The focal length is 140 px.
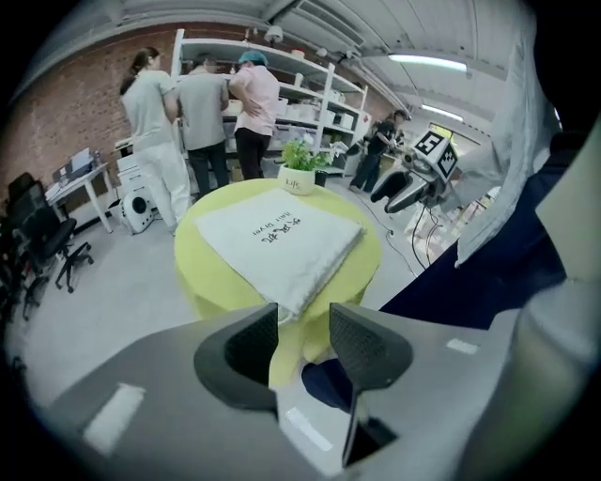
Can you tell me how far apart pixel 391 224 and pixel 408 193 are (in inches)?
75.80

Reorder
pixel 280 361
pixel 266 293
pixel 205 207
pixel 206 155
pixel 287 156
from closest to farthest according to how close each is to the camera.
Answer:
pixel 266 293 → pixel 280 361 → pixel 205 207 → pixel 287 156 → pixel 206 155

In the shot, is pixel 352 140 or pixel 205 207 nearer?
pixel 205 207

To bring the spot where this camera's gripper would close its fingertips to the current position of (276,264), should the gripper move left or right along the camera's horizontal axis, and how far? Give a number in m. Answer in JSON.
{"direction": "left", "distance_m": 0.050}

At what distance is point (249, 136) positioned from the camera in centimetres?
98.5

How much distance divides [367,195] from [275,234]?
105.41 inches

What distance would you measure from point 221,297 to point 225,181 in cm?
152.2

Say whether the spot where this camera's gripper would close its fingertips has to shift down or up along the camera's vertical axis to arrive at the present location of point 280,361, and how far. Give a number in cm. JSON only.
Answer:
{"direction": "down", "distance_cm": 23.8}

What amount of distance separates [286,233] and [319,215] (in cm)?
10.7

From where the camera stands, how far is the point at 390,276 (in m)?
1.130

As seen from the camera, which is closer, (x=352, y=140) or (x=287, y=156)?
(x=287, y=156)

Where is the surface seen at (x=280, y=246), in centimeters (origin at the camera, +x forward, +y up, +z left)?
(25.2, -1.8, 4.1)

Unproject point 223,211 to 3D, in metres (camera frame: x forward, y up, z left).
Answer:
(0.312, 0.059, 0.189)

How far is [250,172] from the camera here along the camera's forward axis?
1.213m

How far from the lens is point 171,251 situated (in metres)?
0.963

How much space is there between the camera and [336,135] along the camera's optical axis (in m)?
2.503

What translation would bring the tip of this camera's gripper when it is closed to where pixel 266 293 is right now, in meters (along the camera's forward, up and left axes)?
(0.071, -0.024, 0.058)

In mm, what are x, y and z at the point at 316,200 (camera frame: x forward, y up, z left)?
(443, 115, -45)

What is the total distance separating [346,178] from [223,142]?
106.12 inches

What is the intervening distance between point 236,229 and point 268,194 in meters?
0.165

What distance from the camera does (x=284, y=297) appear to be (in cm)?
17.4

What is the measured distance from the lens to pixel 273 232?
28.2cm

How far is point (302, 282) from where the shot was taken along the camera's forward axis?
0.192m

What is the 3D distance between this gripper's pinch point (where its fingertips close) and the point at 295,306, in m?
0.078

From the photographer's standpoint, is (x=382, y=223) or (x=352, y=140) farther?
(x=352, y=140)

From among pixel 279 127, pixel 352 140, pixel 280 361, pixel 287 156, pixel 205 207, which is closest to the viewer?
pixel 280 361

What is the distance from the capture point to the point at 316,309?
0.194 meters
